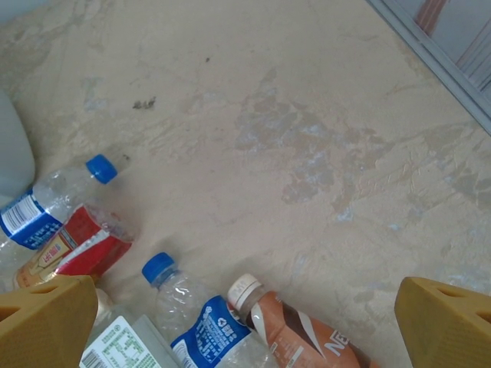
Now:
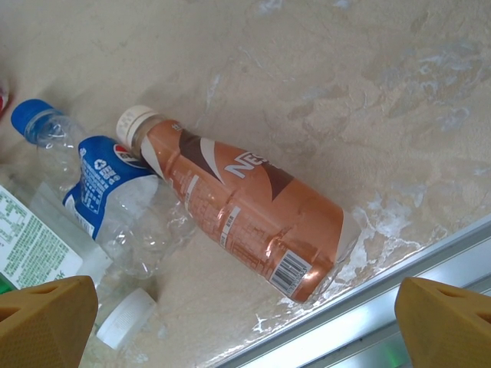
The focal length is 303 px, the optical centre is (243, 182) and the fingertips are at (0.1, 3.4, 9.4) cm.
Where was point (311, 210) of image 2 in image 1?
out of view
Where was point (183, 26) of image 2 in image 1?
[280, 218]
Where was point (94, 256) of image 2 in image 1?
out of view
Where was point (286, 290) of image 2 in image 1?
out of view
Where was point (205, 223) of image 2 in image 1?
out of view
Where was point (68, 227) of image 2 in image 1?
[172, 365]
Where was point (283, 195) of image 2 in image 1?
out of view
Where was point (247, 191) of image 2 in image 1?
[341, 366]
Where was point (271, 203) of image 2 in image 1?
out of view
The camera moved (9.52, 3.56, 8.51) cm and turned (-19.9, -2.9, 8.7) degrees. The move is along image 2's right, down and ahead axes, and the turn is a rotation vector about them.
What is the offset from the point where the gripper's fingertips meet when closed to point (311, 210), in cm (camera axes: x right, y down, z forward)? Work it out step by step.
In image 1: out of view, so can't triangulate
Estimated depth ≈ 15.4 cm
Right of the camera = (x - centre x) * depth / focal length = (311 - 243) * 15.4 / 303 = 3.5 cm
Down from the camera = (y - centre y) * depth / focal length = (210 - 182) * 15.4 / 303 = 1.4 cm
Offset = (right, down, depth) - fingertips = (3.5, 1.4, 15.4) - (0.1, 3.4, 9.4) = (3.4, -2.0, 6.0) cm
Is that point where the fingertips would close? no
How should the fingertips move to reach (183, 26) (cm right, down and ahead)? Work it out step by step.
In image 1: (280, 218)
Lens distortion: small
With the camera's turn undone = (280, 218) rotated by (19.9, 2.9, -8.7) degrees = (294, 104)
Shift in x = 294 - 183 = 111 px
Pixels from centre = 294 - 243 = 51 px
Depth = (focal length * move right - pixels from centre * move ahead) / shift = (303 * 9.52 - 51 * 8.51) / 111 = (2884.56 - 434.01) / 111 = 2450.55 / 111 = 22.1 cm
Right of the camera = (x - centre x) * depth / focal length = (183 - 243) * 22.1 / 303 = -4.4 cm
Down from the camera = (y - centre y) * depth / focal length = (26 - 182) * 22.1 / 303 = -11.4 cm
Offset = (right, down, depth) - fingertips = (-4.4, -11.4, 22.1) - (0.1, 3.4, 9.4) = (-4.5, -14.8, 12.7) cm
Is that point where the fingertips would close? no
